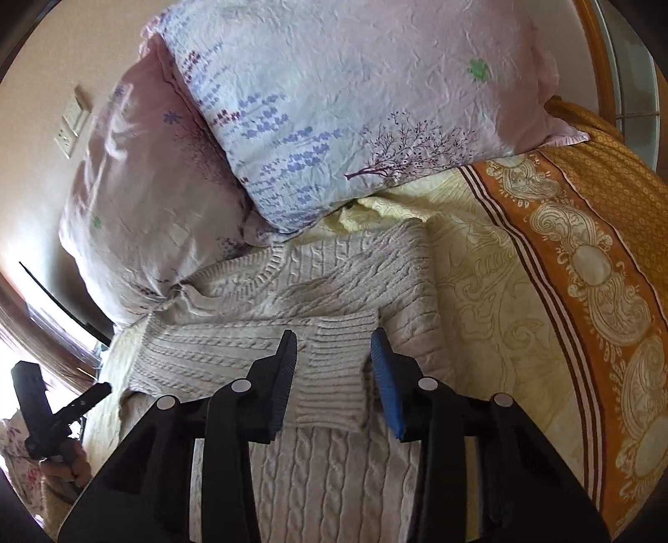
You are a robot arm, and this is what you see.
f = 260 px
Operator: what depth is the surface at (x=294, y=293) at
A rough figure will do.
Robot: 9 in
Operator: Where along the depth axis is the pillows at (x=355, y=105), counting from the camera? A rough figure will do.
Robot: 7 in
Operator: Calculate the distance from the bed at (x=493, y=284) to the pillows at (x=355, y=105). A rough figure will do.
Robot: 7 in
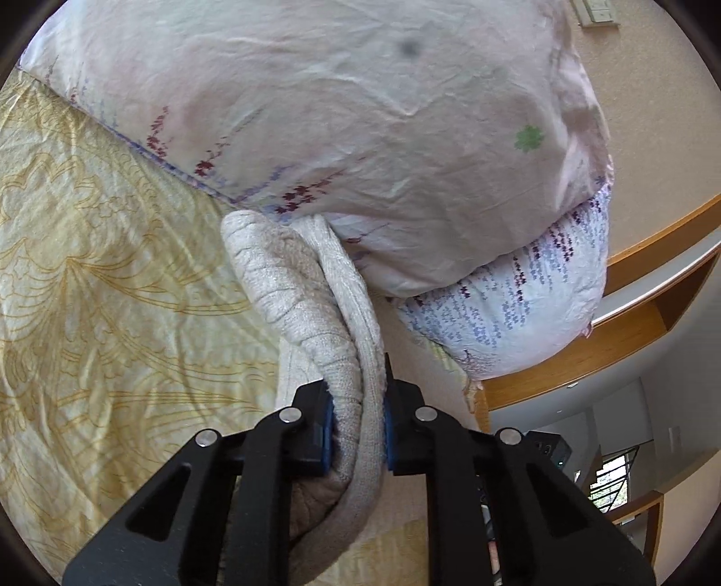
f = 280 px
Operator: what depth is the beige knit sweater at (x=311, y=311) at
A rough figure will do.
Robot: 4 in
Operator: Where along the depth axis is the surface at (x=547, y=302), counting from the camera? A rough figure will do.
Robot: 14 in
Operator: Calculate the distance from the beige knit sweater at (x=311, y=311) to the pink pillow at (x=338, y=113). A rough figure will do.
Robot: 4 in
